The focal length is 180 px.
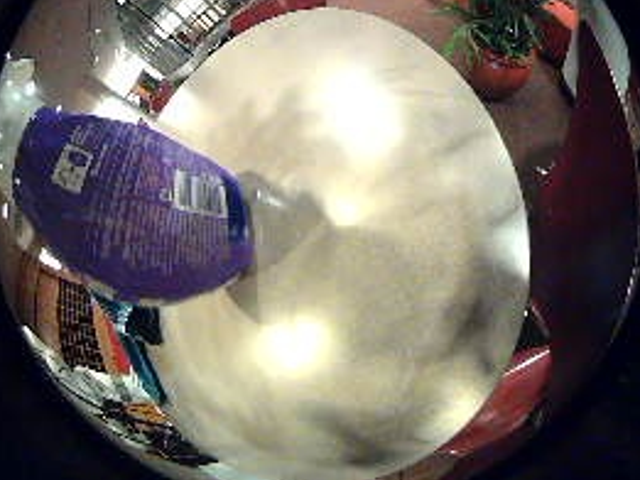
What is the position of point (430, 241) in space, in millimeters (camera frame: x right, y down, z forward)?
(50, 3, 78)

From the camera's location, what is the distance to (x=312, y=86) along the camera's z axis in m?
0.114

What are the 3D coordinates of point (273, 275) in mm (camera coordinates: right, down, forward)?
(-28, 23, 116)

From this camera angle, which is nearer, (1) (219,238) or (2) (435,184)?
(2) (435,184)

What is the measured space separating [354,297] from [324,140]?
94mm

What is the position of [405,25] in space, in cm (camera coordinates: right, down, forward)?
(79.0, -175.7, 74.4)

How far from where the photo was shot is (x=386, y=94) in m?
0.087

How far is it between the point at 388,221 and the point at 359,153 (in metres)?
0.043

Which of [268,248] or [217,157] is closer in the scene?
[268,248]

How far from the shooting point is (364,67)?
9.3cm

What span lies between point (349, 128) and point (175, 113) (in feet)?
1.626

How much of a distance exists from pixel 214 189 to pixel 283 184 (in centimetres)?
4.5

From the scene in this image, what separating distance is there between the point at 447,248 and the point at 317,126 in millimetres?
108

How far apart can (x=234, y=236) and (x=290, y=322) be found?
60 mm

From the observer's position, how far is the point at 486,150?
0.063m

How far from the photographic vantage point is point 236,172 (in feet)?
0.469

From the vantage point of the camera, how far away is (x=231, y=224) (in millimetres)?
108

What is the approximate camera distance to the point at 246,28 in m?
0.388

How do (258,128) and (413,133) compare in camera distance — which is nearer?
(413,133)

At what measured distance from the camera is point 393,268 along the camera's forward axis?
85 millimetres

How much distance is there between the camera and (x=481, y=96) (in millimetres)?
566

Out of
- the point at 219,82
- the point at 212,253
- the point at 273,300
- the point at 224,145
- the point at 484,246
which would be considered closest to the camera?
the point at 484,246

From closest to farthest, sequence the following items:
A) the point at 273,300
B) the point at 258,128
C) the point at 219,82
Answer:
1. the point at 273,300
2. the point at 258,128
3. the point at 219,82
